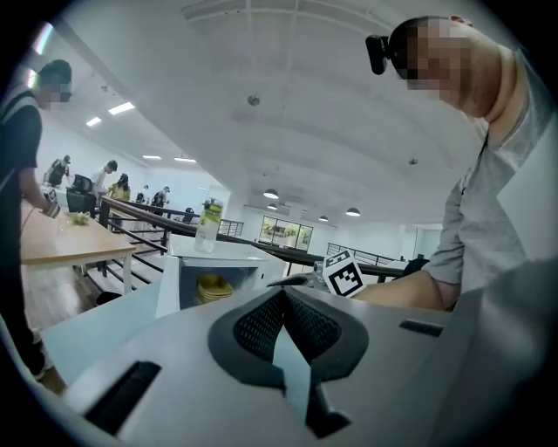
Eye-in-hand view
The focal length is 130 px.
Query: From the camera, how far is point (x=257, y=175) (m)? No need to be exact. Answer in a sentence.
Result: Point (x=257, y=175) lies at roughly 5.4 m from the camera.
Query: From the camera, how far is point (x=315, y=145) (m)? No need to be exact. Answer in a sentence.
Result: Point (x=315, y=145) lies at roughly 3.2 m from the camera.
Query: From the camera, how far is point (x=295, y=182) (m)? No need to be exact. Answer in a sentence.
Result: Point (x=295, y=182) lies at roughly 5.4 m from the camera.
